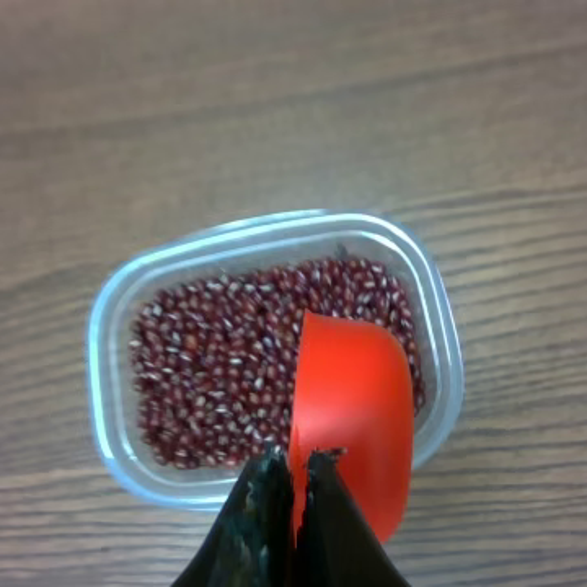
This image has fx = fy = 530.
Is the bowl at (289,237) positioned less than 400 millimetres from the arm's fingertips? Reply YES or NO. YES
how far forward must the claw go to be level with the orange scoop 21 millimetres
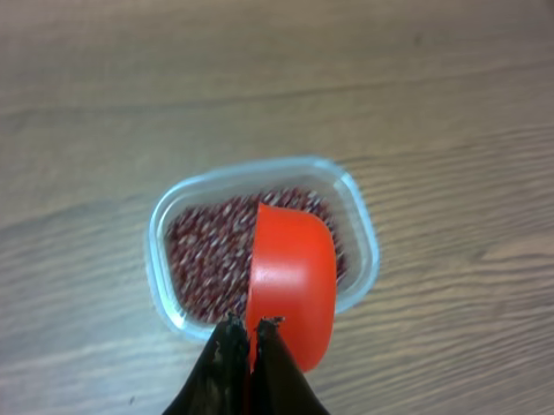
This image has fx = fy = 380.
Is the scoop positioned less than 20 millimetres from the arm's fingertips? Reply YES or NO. NO
